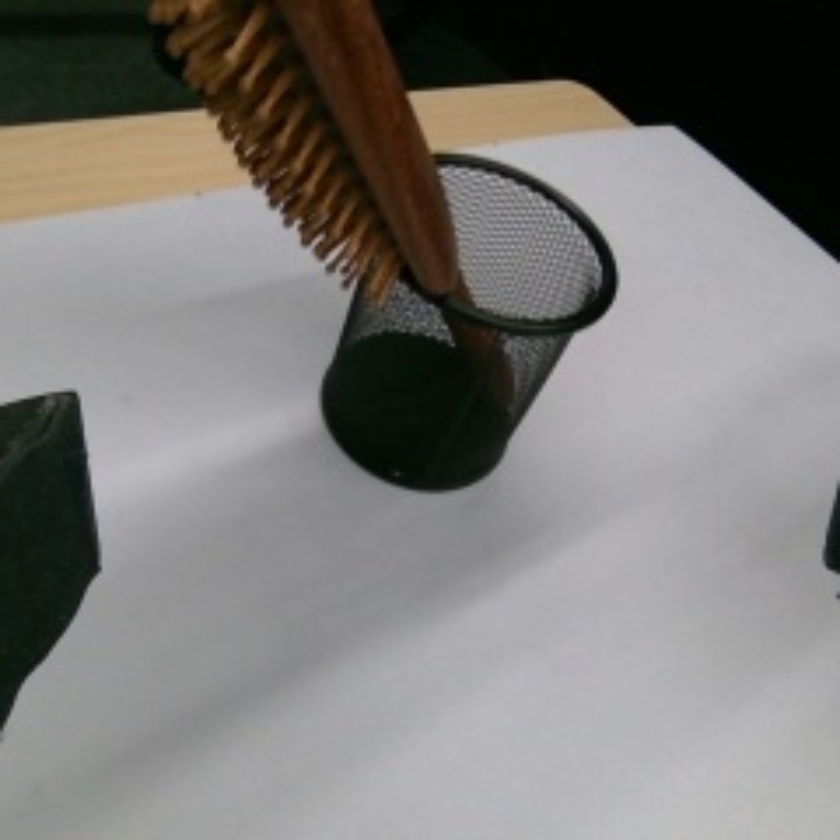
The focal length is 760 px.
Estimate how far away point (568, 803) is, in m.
0.246
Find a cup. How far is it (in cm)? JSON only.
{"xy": [442, 362], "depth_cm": 25.3}
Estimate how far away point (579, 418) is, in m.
0.357
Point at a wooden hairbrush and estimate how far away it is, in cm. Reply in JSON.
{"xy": [292, 75], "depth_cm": 15.8}
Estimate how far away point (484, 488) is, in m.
0.316
